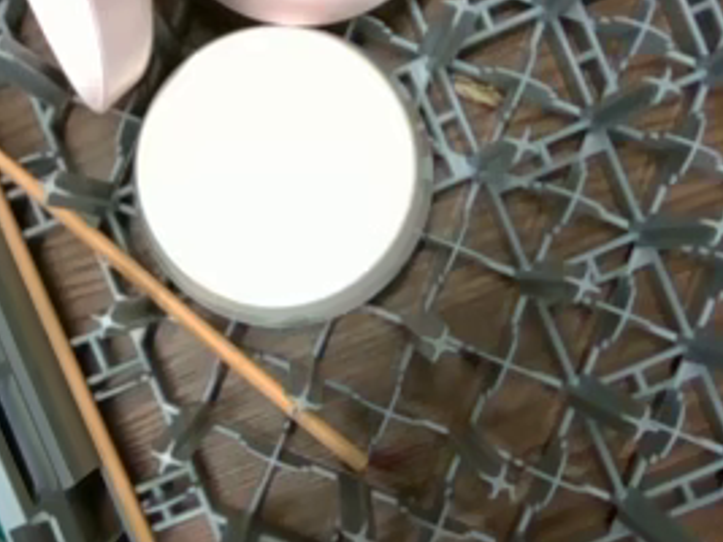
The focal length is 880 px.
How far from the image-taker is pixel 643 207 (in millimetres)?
387

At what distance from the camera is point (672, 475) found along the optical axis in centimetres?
39.1

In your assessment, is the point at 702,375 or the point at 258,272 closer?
the point at 258,272

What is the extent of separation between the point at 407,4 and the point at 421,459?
19.8 centimetres

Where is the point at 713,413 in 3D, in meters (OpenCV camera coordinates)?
(0.149, 0.061, 0.390)

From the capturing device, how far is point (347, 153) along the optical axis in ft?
0.992

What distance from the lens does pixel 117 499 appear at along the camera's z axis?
14.77 inches

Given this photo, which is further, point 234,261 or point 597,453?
point 597,453

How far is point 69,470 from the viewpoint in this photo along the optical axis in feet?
1.108

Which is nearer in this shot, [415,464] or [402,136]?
[402,136]

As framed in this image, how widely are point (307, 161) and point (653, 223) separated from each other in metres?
0.163

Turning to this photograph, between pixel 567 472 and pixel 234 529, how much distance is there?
14.7 cm

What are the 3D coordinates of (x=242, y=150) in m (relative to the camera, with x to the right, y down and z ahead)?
(-0.042, -0.041, 0.301)

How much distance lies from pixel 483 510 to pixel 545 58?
20.0 cm

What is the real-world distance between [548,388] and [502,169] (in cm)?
9.8

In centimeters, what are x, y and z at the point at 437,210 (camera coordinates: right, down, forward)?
(3.2, -2.7, 39.1)

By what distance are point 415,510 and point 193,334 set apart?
12.8cm

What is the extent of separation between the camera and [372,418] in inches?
15.55

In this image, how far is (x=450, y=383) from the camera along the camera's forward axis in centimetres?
39.6

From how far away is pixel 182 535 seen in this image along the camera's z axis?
1.267ft

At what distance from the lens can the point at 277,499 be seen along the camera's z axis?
39.1 cm
